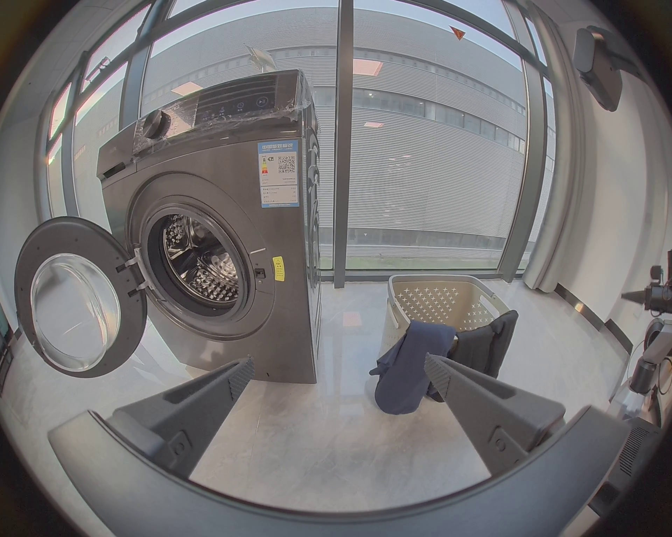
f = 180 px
**The basket near (442, 300) — depth in cm?**
64.4 centimeters

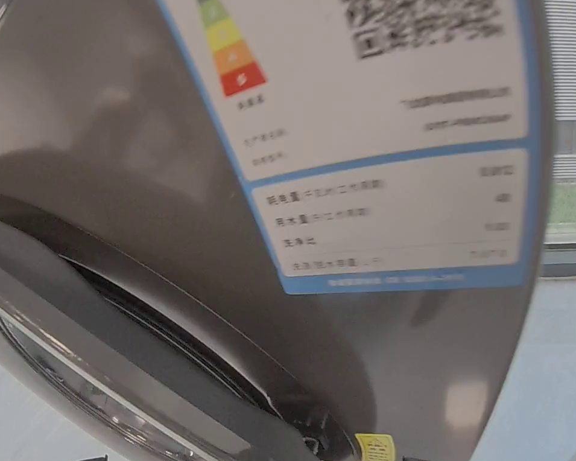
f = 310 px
**The spot at (20, 217) — depth in cm?**
11.7 centimeters

